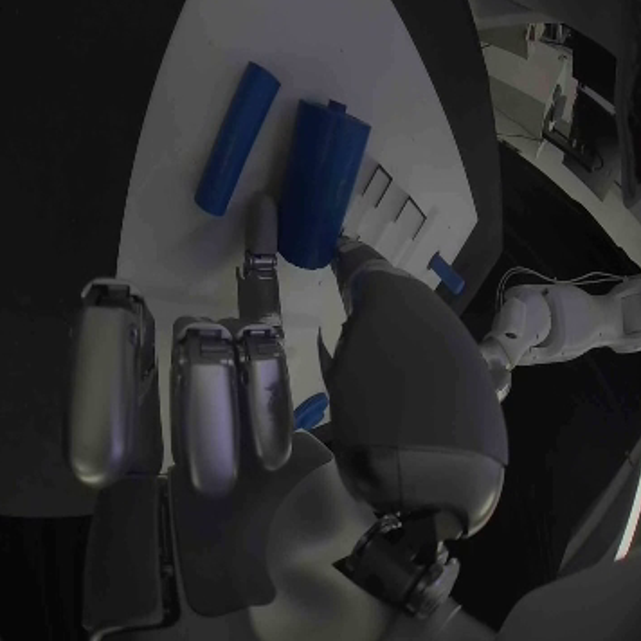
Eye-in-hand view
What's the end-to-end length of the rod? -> ~0.050 metres
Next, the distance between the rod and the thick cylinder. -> ~0.039 metres
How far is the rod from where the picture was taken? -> ~0.082 metres
